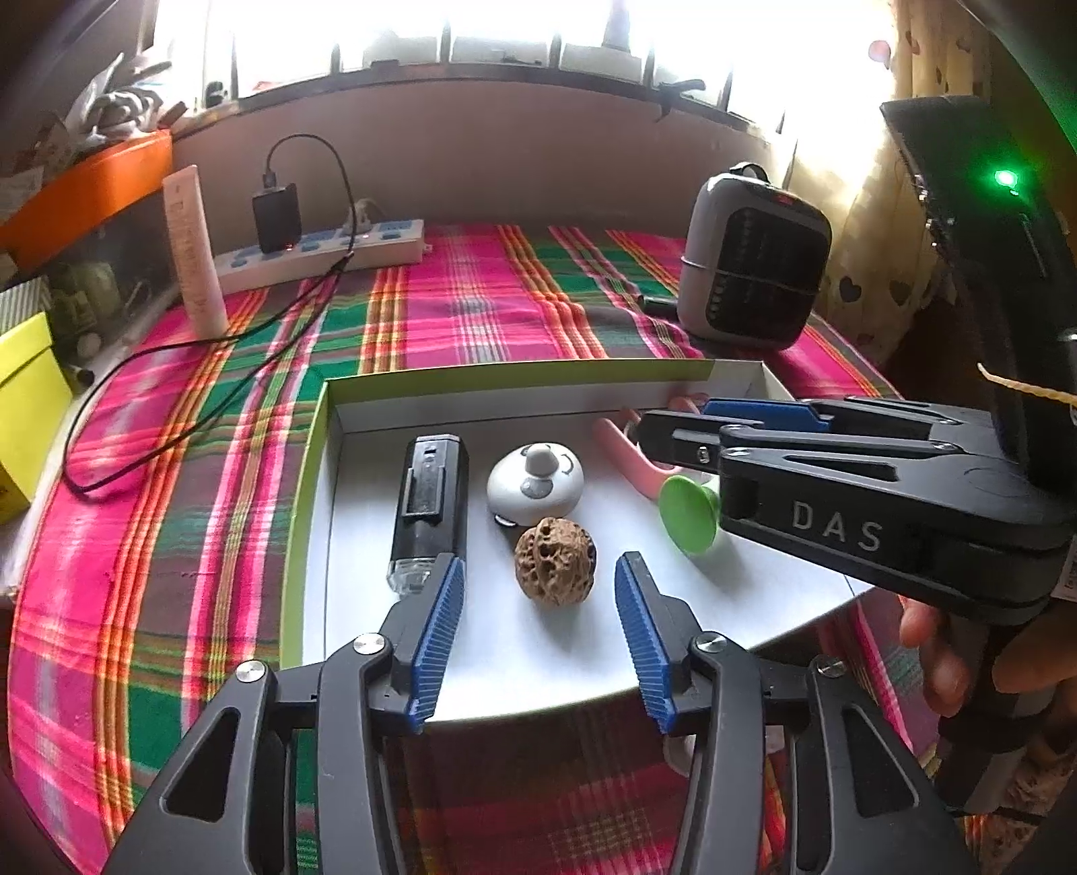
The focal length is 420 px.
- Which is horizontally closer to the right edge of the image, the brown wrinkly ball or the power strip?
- The brown wrinkly ball
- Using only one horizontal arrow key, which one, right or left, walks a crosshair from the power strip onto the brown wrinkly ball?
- Right
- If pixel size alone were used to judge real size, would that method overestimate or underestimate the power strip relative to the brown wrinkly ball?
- Underestimate
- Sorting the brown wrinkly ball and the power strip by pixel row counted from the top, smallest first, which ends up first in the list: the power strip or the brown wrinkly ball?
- The power strip
